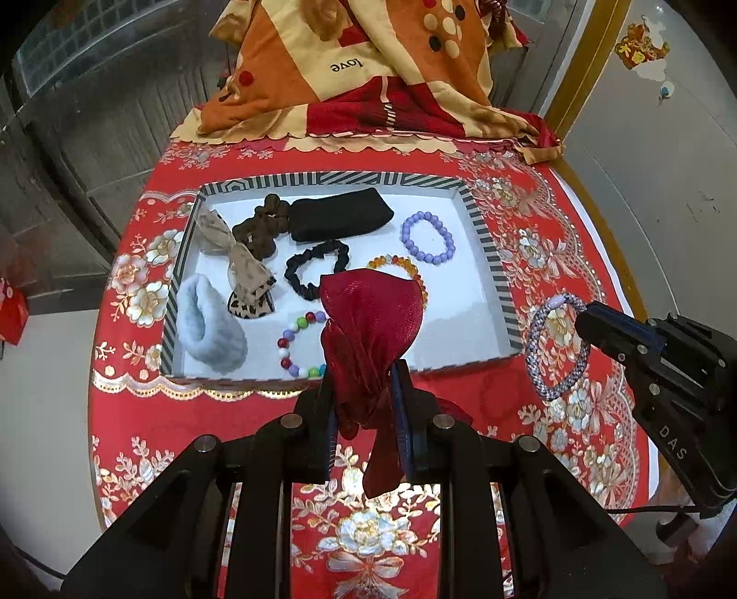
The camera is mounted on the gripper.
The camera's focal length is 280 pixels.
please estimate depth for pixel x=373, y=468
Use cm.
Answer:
Pixel x=373, y=468 sits about 11.1 cm away.
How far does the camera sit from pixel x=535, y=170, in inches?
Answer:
17.0 in, roughly.
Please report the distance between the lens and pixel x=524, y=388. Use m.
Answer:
It's 0.257 m away.
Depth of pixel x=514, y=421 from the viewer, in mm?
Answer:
Maybe 241 mm.
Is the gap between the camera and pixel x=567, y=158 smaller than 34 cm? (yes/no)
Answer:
No
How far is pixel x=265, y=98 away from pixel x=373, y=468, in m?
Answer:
About 0.523 m, straight-line.
